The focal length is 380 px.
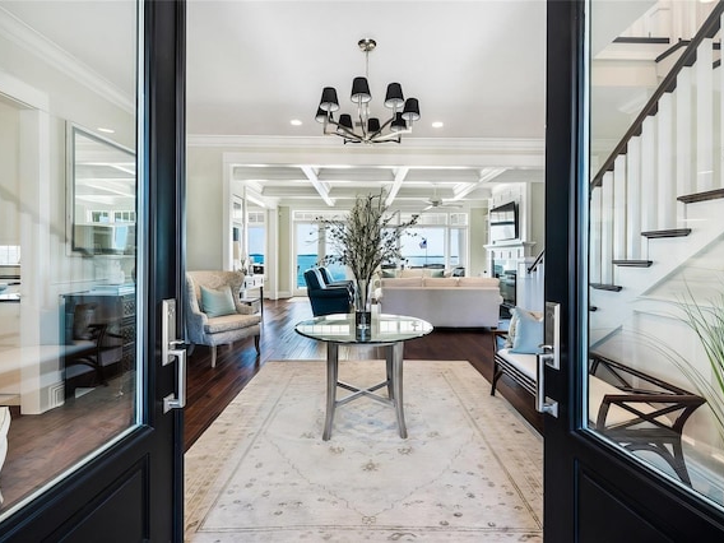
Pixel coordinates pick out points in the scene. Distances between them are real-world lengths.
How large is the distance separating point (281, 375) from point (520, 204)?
624 cm

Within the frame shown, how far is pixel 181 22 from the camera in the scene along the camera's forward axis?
133cm

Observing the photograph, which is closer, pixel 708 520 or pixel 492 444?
pixel 708 520

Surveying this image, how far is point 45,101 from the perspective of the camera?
7.55 feet

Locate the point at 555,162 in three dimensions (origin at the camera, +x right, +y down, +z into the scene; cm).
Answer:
(59, -33, 116)

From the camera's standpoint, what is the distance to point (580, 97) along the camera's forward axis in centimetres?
106

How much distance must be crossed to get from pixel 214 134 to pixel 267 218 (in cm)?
544

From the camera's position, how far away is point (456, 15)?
2642 mm

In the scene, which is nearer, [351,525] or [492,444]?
[351,525]

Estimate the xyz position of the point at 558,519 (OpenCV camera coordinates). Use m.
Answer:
(0.59, 0.74, 1.14)

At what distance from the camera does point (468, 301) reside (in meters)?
6.28

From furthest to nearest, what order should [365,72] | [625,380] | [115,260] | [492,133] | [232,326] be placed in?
[492,133], [232,326], [365,72], [115,260], [625,380]

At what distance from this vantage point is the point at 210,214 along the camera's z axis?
5.47 metres

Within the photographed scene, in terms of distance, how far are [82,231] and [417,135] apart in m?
4.19

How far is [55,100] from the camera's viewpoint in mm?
2340

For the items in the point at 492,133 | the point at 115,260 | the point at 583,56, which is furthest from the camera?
the point at 492,133

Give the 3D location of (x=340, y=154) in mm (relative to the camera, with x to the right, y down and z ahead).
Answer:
(-300, -1655, 5424)

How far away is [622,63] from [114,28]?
2147 mm

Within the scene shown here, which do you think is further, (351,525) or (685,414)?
(351,525)

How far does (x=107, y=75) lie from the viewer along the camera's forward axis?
1.67 meters

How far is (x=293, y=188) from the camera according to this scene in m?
9.13

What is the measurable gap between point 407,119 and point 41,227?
2786 mm

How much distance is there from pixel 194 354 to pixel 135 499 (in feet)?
13.0
